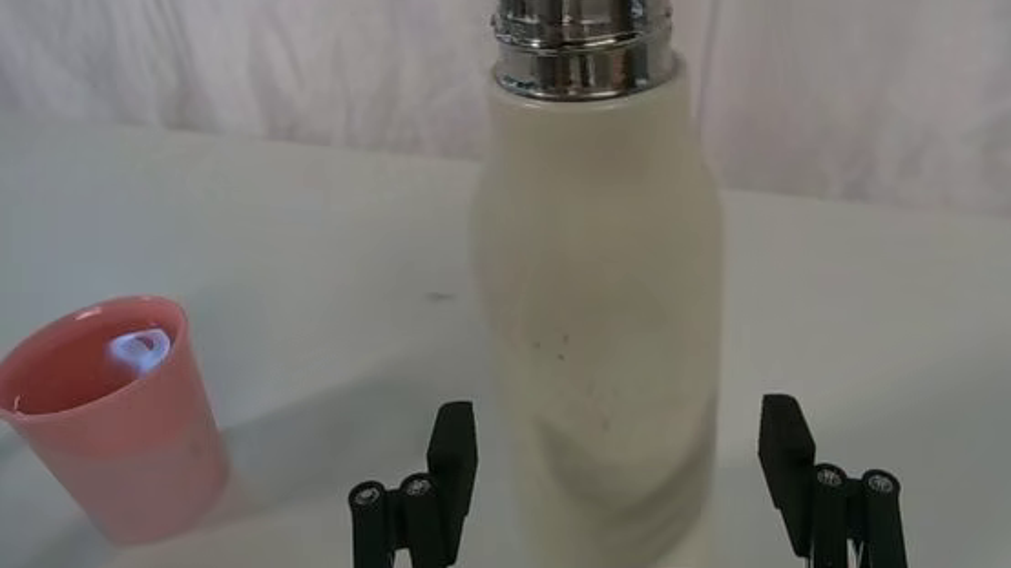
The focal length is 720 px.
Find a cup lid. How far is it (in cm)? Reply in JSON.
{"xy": [112, 411], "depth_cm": 25.3}
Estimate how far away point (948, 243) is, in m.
0.44
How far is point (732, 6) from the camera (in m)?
0.51
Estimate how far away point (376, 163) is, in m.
0.58
